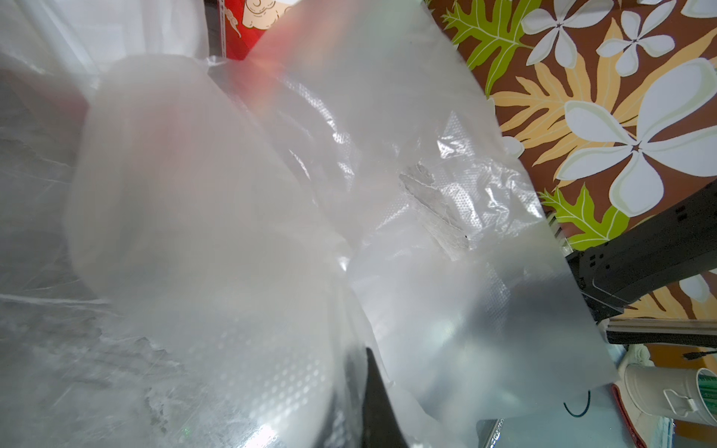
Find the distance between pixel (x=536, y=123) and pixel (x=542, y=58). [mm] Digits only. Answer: 128
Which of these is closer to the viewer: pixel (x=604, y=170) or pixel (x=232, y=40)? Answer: pixel (x=232, y=40)
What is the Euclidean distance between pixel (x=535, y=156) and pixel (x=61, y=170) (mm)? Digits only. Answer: 824
